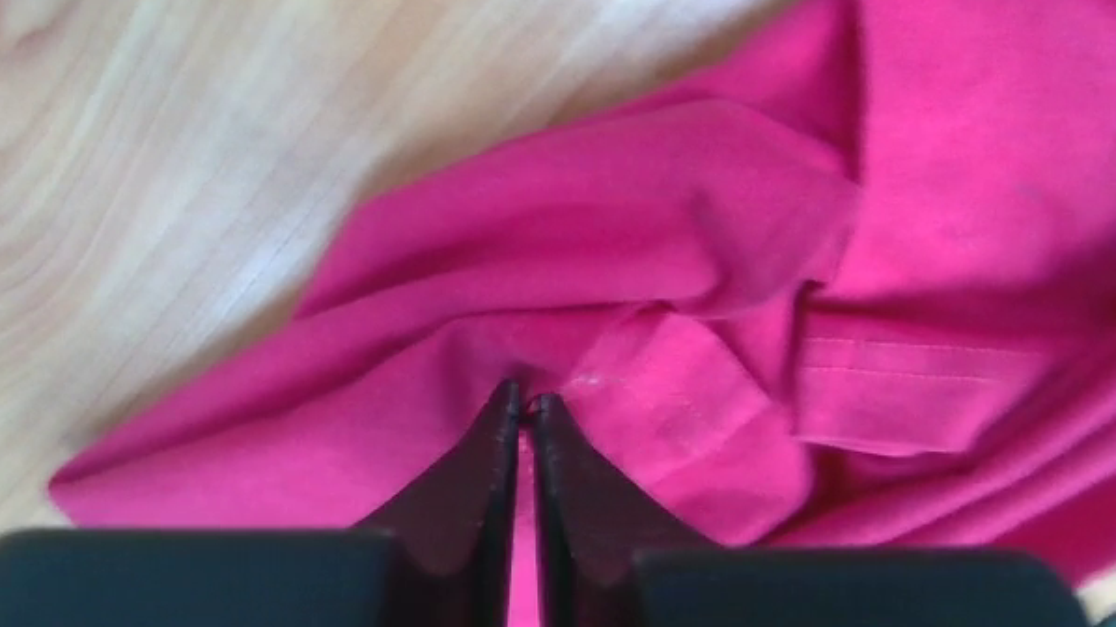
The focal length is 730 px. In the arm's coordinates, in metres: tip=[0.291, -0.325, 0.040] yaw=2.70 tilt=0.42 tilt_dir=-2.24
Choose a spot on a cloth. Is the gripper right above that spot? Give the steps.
Cloth: pixel (898, 295)
Spot straight below the gripper: (523, 396)
Error right in the picture ~ 0.081 m
Error up in the picture ~ 0.017 m
Picture right, in the arm's axes = (cos(yaw), sin(yaw)) = (cos(2.70), sin(2.70)) = (-0.904, 0.427)
Picture up, in the arm's axes = (-sin(yaw), cos(yaw)) = (-0.427, -0.904)
Move = error right * picture right + error up * picture up = 0.081 * (-0.904, 0.427) + 0.017 * (-0.427, -0.904) = (-0.080, 0.019) m
Goal = tip + move = (0.291, -0.325) + (-0.080, 0.019) = (0.211, -0.306) m
Length of the move = sqrt((-0.080)**2 + 0.019**2) = 0.082 m
Lined up (within 0.02 m)? 0.082 >= 0.02, so no
